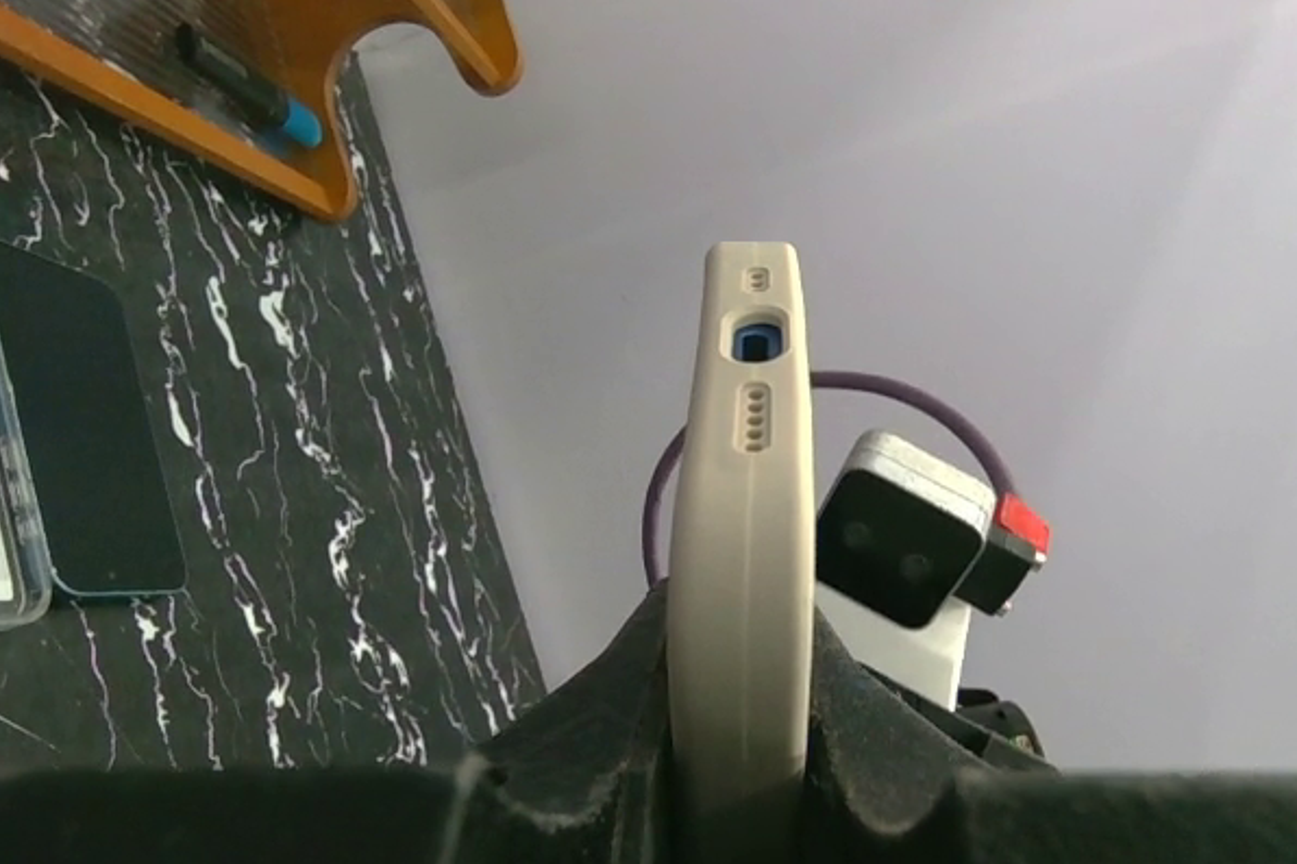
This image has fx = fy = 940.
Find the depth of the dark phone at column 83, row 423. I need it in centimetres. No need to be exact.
38 cm
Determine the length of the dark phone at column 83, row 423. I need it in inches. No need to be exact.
6 in
